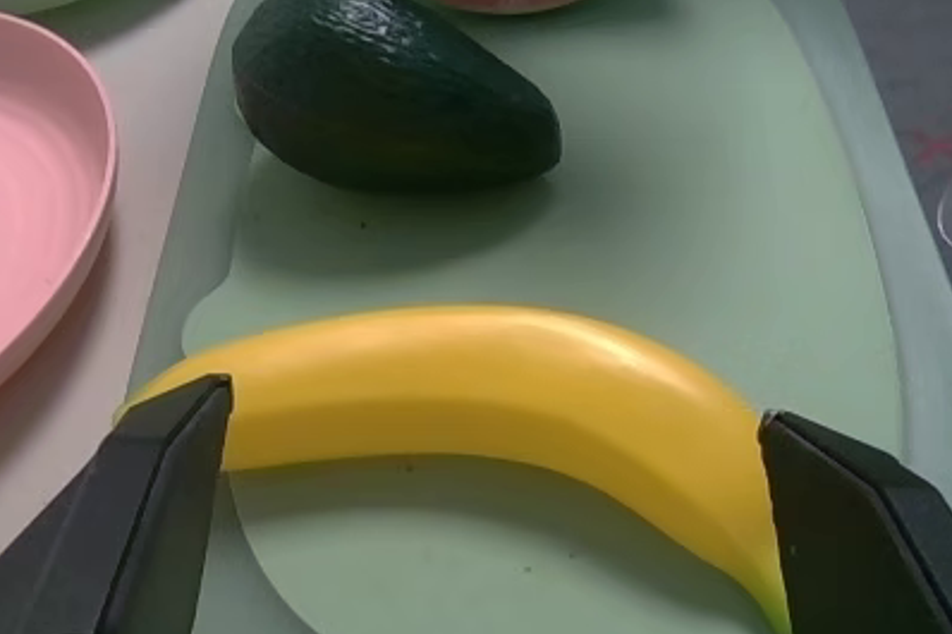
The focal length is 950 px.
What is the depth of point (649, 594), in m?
0.19
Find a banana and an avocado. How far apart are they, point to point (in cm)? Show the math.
Banana: pixel (572, 395), depth ~ 19.2 cm
Avocado: pixel (359, 84), depth ~ 24.0 cm
Gap in the image plane ~ 9.1 cm
Depth gap = 24.0 - 19.2 = 4.8 cm
Distance = sqrt(gap in the image plane**2 + depth gap**2) = sqrt(9.1**2 + 4.8**2) = 10.3 cm
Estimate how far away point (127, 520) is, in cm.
9.0
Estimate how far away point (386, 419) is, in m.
0.20
